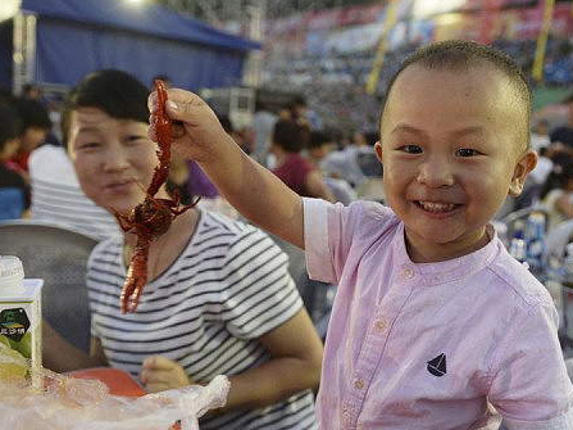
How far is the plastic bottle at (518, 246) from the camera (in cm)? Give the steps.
Opposite edges: (520, 229), (520, 262)
Real size ≈ 13.7 cm
Size in pixels = 262 − 229 = 33 px
Focal length ≈ 580 px
Depth = focal length × real size ÷ size in pixels = 580 × 13.7 ÷ 33 = 240.8 cm
